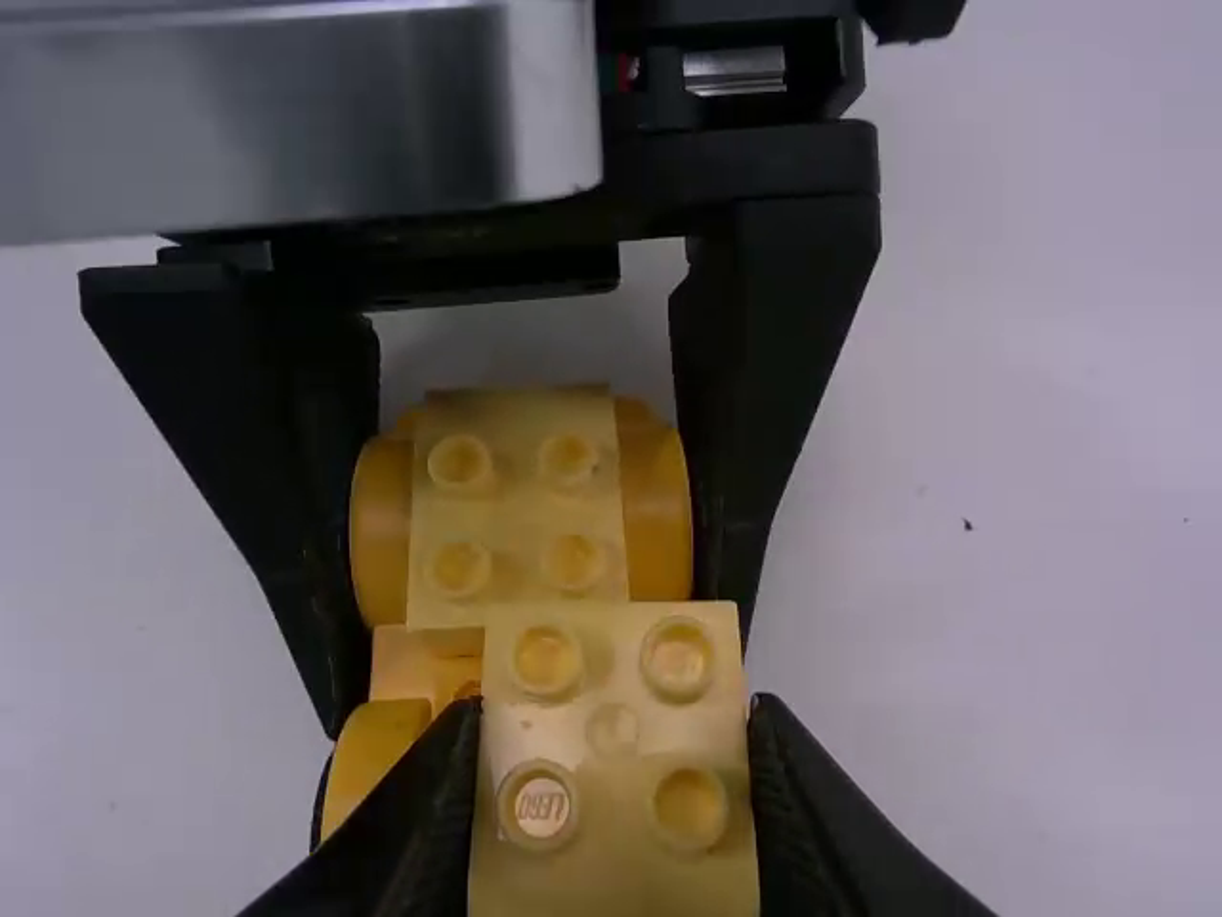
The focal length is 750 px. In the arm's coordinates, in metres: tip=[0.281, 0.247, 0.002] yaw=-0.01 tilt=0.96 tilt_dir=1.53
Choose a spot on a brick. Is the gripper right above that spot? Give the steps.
Brick: at (611, 736)
Where the gripper would land: (618, 741)
Gap right in the picture ≈ -0.001 m
Gap up in the picture ≈ -0.001 m
Picture right, in the arm's axes = (cos(yaw), sin(yaw)) = (cos(-0.01), sin(-0.01)) = (1.000, -0.010)
Picture up, in the arm's axes = (-sin(yaw), cos(yaw)) = (0.010, 1.000)
Move = gap right * picture right + gap up * picture up = -0.001 * (1.000, -0.010) + (-0.001) * (0.010, 1.000) = (-0.001, -0.001) m
Target = tip + move = (0.281, 0.247) + (-0.001, -0.001) = (0.280, 0.246) m
Length of the move = sqrt((-0.001)^2 + (-0.001)^2) = 0.001 m
Lined up (within 0.02 m)? 0.001 < 0.02, so yes
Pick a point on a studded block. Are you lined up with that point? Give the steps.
Studded block: at (518, 503)
Where the gripper would land: (618, 741)
Gap right in the picture ≈ -0.015 m
Gap up in the picture ≈ 0.034 m
Picture right, in the arm's axes = (cos(yaw), sin(yaw)) = (cos(-0.01), sin(-0.01)) = (1.000, -0.010)
Picture up, in the arm's axes = (-sin(yaw), cos(yaw)) = (0.010, 1.000)
Move = gap right * picture right + gap up * picture up = -0.015 * (1.000, -0.010) + 0.034 * (0.010, 1.000) = (-0.015, 0.034) m
Target = tip + move = (0.281, 0.247) + (-0.015, 0.034) = (0.266, 0.281) m
Length of the move = sqrt((-0.015)^2 + 0.034^2) = 0.037 m
Lined up (within 0.02 m)? 0.037 >= 0.02, so no
